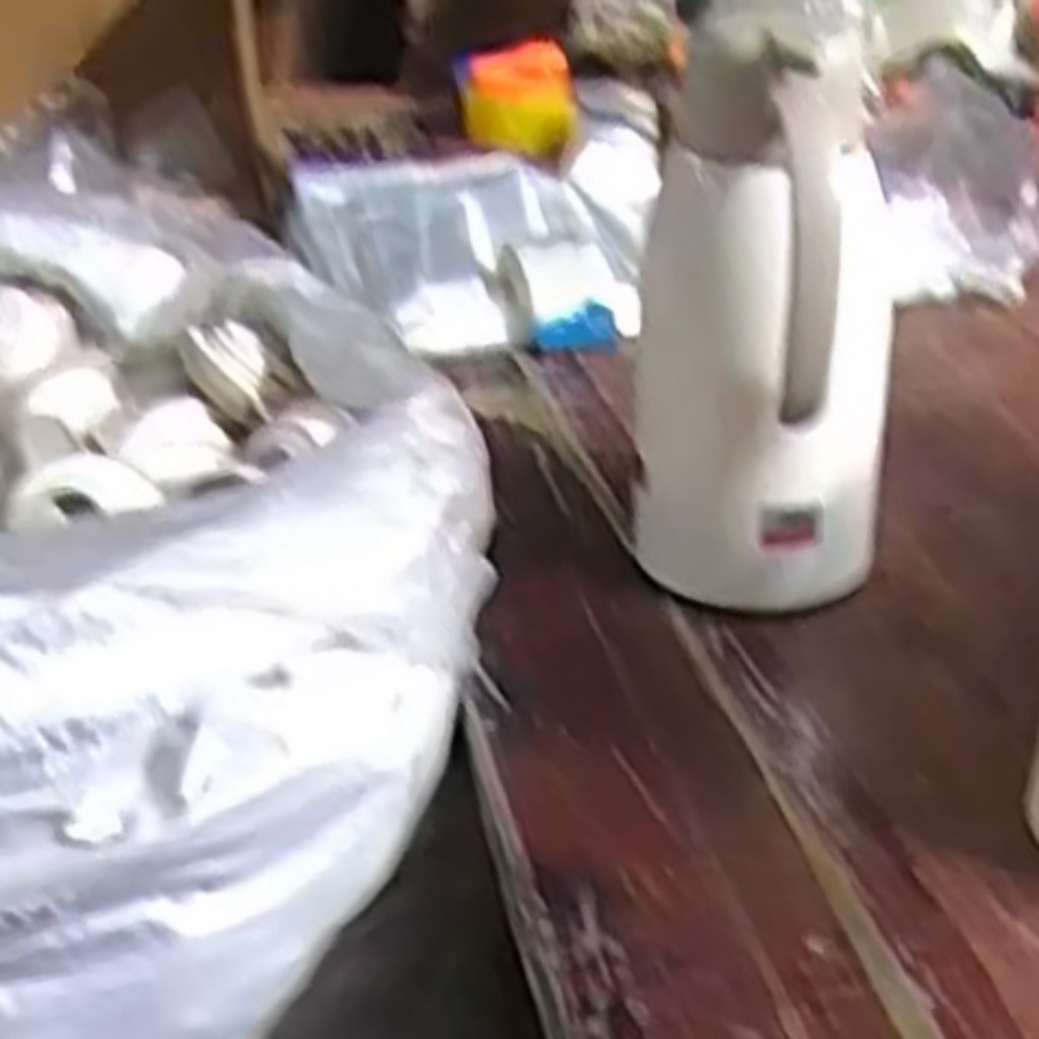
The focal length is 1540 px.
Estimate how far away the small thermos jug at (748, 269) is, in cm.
73.9
